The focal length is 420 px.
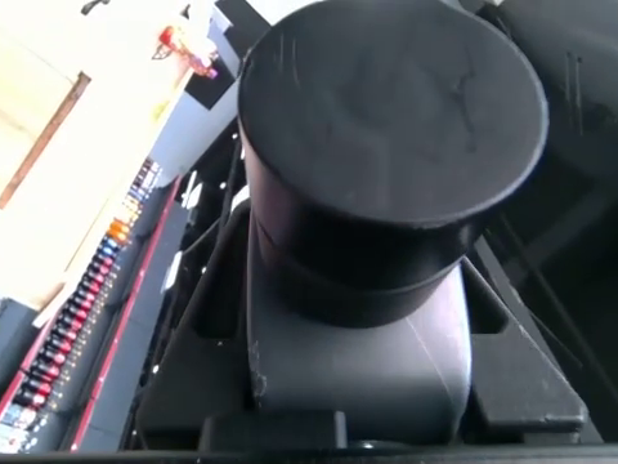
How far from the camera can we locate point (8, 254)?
2.510ft

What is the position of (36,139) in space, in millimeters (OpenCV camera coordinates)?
(-428, -145, 635)

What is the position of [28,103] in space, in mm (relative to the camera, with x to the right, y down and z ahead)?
(-419, -192, 603)

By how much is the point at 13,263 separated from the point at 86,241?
13.9cm

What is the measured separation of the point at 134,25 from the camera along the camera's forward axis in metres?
0.83

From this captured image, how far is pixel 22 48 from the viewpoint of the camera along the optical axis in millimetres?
563

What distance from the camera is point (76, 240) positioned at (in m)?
0.93

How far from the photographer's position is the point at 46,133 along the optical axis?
63.0cm

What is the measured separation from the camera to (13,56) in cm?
56.7

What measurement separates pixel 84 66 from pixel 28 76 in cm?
8.0

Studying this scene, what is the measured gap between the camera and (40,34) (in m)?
0.56

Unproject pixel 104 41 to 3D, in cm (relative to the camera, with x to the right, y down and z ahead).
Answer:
(-34.8, -32.4, 69.3)

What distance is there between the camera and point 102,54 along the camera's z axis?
657 mm

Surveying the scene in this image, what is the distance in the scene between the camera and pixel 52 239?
889 millimetres
